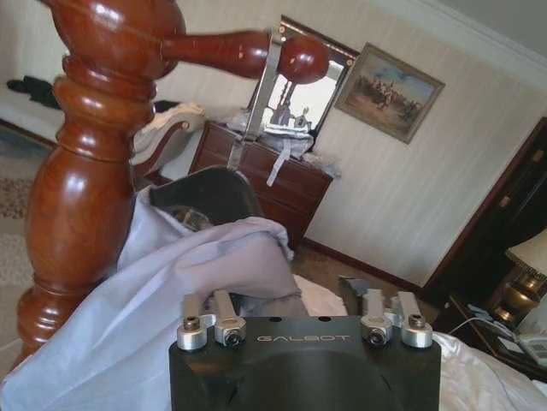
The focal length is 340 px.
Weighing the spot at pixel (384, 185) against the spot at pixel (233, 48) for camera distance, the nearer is the spot at pixel (233, 48).
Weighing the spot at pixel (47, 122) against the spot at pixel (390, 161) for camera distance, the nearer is the spot at pixel (47, 122).
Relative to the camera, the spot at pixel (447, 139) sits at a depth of 3.2 meters.
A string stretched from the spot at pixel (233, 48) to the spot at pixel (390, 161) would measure 3.3 meters.
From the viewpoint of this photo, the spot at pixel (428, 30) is 2.9 meters away.
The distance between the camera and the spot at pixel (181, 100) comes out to 3.2 meters.
